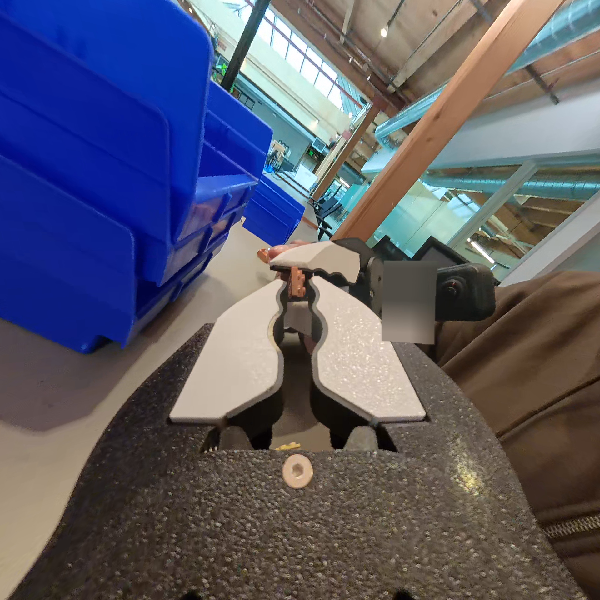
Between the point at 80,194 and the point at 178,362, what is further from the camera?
the point at 80,194

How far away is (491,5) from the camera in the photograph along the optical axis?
8.448 feet

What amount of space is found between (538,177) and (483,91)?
2.80 m

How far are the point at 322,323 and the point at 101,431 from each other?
0.14 meters

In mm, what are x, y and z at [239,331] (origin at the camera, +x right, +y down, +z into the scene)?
(-22, 11, 91)

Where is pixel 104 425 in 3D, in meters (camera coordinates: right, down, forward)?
(-0.108, 0.069, 0.139)

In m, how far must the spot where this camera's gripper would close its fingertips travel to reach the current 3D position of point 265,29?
7.24

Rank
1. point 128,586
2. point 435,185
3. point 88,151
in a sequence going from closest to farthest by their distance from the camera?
point 128,586 < point 88,151 < point 435,185

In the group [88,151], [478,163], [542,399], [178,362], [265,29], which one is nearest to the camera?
[178,362]

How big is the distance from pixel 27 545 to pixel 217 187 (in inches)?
7.06

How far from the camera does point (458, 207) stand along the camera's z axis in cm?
342.0

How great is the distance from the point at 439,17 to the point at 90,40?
199.89 inches

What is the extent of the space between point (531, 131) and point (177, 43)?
398.5 centimetres

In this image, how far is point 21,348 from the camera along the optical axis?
0.14m

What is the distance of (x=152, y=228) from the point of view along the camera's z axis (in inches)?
4.57

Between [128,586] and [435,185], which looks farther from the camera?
[435,185]

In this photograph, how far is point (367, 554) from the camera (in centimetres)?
4.0

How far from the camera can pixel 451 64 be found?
364.3 cm

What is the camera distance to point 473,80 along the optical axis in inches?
51.48

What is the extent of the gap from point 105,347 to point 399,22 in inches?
223.12

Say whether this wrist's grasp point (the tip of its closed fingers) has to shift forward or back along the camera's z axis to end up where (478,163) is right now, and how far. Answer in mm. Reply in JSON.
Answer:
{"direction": "forward", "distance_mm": 3140}

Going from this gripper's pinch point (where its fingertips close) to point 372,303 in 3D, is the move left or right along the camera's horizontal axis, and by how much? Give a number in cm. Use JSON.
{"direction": "right", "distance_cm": 6.3}

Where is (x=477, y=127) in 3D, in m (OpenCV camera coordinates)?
(2.625, -2.560, 3.733)

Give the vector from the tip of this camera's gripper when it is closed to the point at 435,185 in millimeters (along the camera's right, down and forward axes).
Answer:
(2470, -2078, 4444)

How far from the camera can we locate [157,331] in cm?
20.7

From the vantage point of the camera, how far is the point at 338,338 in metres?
0.09
